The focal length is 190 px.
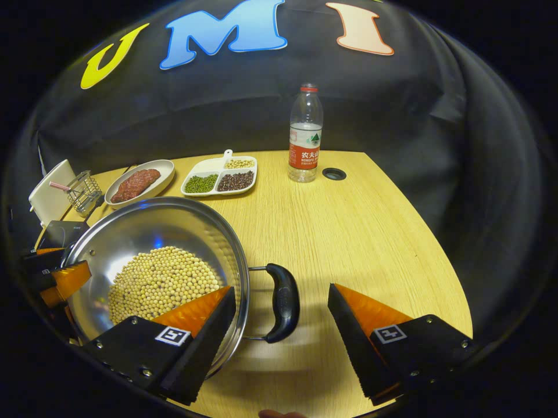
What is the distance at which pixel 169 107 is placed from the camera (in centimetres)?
38.2

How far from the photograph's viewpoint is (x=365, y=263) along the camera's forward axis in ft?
0.731

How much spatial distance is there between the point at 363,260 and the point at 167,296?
0.858ft

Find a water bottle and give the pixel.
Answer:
(305, 135)

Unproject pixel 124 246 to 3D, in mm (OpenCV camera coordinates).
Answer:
(-239, 64, 210)

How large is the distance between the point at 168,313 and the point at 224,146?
1.654 ft

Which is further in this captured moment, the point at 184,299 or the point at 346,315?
the point at 184,299

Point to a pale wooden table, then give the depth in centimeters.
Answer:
(360, 231), 27.0 centimeters

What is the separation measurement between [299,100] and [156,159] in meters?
0.490

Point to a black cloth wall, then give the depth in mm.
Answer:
(232, 111), 420 mm

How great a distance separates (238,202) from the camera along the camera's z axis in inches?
13.18

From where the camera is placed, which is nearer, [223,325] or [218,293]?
[223,325]

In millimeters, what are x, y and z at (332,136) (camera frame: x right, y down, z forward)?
(152, -234, 479)

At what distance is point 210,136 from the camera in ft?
1.539

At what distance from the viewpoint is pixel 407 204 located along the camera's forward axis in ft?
1.048

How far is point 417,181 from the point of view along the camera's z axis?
48.6 centimetres

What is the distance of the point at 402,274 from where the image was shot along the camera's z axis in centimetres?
20.1

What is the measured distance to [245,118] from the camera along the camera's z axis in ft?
1.433

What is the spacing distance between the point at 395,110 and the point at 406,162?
0.195 meters
